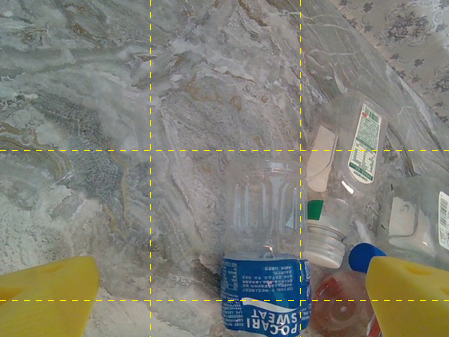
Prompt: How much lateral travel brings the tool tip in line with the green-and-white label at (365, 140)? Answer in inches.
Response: Probably 4.7 inches to the right.

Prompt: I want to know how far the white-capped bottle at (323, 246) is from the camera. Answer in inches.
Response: Approximately 8.8 inches.

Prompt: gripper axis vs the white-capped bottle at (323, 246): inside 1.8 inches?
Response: no

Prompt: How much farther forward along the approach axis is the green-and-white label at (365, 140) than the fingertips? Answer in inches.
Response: Something like 6.5 inches.

